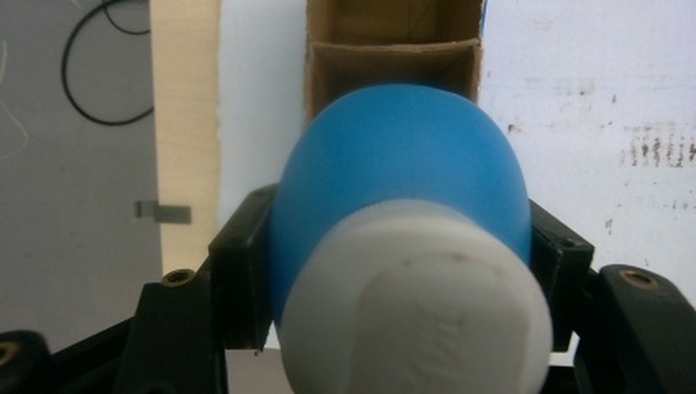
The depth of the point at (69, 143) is 42 inches.
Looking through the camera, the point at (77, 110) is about 42 inches away.
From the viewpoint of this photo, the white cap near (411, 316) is 2 inches away.
